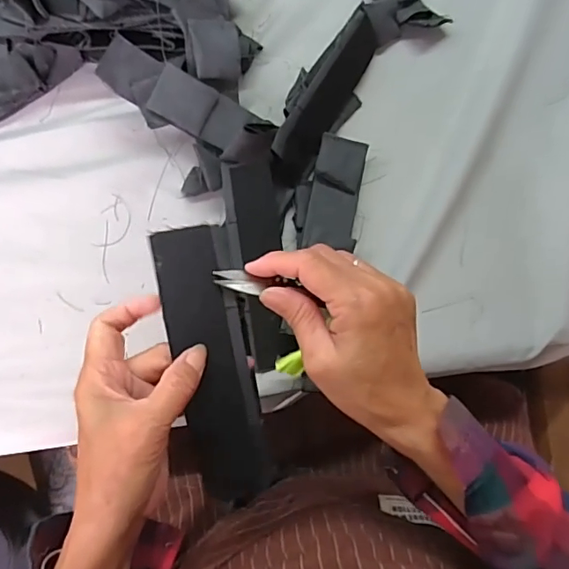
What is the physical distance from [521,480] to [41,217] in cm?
44.4

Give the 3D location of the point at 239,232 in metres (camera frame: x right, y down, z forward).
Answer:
(-0.041, -0.046, 0.443)

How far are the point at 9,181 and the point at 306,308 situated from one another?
1.140 ft

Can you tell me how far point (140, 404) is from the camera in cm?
27.2

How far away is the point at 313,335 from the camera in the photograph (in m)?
0.288

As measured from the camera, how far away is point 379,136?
0.503 metres

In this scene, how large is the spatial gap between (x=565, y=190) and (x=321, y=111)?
24.9 cm

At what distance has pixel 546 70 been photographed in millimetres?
519

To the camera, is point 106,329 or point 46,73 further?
point 46,73

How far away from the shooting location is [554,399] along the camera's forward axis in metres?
0.565

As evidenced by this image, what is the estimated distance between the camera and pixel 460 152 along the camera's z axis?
1.605ft

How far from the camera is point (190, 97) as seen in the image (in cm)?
44.8

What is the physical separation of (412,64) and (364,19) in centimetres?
7.3

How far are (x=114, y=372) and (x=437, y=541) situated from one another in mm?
269

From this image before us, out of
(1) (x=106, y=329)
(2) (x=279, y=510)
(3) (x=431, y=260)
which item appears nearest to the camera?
(1) (x=106, y=329)

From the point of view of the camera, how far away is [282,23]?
20.95 inches

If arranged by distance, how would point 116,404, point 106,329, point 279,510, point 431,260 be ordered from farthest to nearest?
1. point 431,260
2. point 279,510
3. point 106,329
4. point 116,404

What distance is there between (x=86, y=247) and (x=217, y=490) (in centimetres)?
25.4

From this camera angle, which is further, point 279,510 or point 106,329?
point 279,510

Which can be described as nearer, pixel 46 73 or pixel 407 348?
pixel 407 348

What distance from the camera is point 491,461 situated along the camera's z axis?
0.945 ft

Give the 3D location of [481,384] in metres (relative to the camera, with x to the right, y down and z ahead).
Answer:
(0.235, 0.119, 0.589)

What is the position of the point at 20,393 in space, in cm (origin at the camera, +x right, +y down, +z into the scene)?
(-22.7, 9.4, 42.4)
